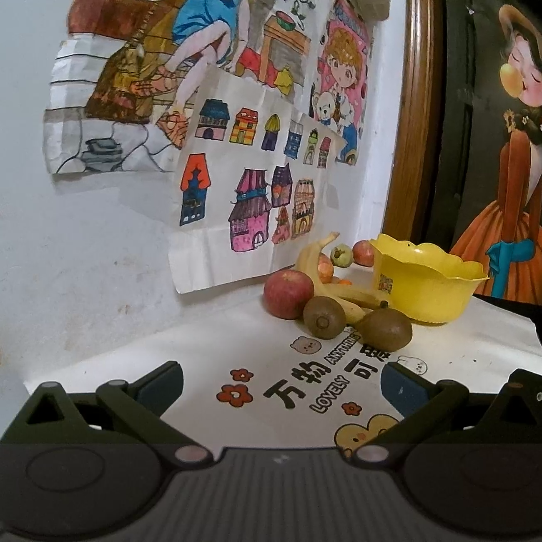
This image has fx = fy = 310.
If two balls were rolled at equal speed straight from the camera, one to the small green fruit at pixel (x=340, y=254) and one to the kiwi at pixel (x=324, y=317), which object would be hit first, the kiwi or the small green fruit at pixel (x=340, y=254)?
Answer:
the kiwi
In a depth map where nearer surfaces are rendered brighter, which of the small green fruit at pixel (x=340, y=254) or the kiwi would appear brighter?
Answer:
the kiwi
